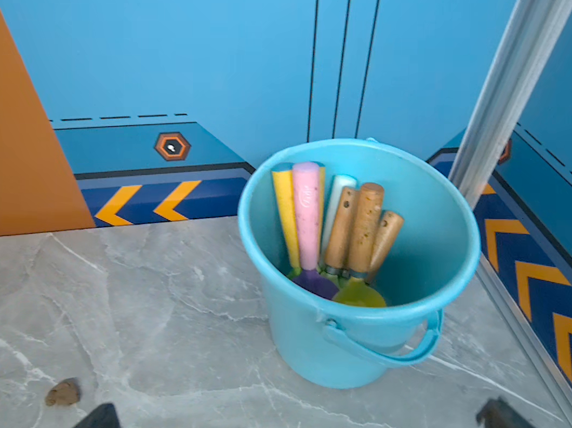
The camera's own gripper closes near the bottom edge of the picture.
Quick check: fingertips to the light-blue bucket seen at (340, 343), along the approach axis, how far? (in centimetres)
approximately 13 centimetres
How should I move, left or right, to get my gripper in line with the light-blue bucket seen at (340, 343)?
right
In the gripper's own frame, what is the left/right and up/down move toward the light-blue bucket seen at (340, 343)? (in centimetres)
3 centimetres to the right / 10 centimetres down
